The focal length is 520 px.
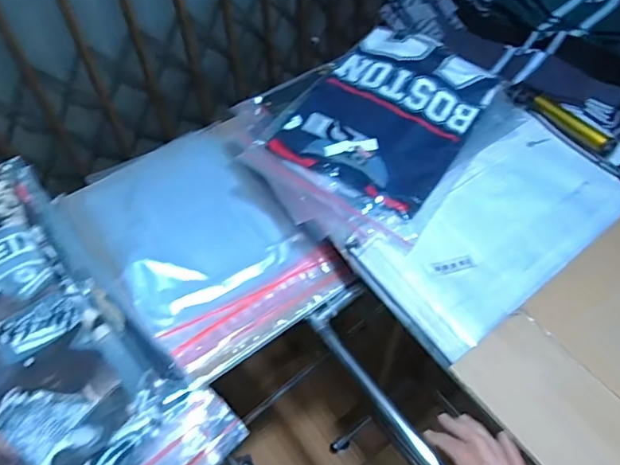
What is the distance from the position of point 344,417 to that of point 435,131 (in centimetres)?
100.6

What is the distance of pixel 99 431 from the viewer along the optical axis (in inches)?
16.15

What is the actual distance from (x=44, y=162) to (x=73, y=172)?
0.095m

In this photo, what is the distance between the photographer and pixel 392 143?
77.2 centimetres

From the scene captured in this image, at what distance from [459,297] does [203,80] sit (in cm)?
138.1

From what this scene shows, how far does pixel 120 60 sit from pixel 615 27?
1.316m

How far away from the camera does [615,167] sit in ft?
2.508

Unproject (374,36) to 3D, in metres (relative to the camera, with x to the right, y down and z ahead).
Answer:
(0.117, -0.353, 0.907)

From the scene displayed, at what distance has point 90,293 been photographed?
1.729ft

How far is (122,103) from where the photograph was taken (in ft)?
5.421

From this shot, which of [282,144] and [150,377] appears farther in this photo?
[282,144]

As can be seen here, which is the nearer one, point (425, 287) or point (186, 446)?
point (186, 446)

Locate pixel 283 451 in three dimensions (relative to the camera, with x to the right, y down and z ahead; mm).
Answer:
(-69, 603, 1486)

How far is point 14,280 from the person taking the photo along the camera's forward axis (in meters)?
0.497

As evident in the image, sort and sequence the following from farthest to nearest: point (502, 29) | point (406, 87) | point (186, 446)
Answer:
point (502, 29)
point (406, 87)
point (186, 446)

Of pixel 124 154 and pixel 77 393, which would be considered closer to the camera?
pixel 77 393

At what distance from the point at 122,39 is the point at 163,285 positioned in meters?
1.043

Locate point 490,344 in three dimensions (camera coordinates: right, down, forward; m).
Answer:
(0.214, 0.131, 0.610)

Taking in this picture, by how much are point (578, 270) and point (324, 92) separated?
1.542 feet

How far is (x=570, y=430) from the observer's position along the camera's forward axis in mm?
553

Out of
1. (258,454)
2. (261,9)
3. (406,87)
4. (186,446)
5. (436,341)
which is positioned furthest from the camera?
(261,9)

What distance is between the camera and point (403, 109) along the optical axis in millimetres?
807

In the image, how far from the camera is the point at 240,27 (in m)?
1.712
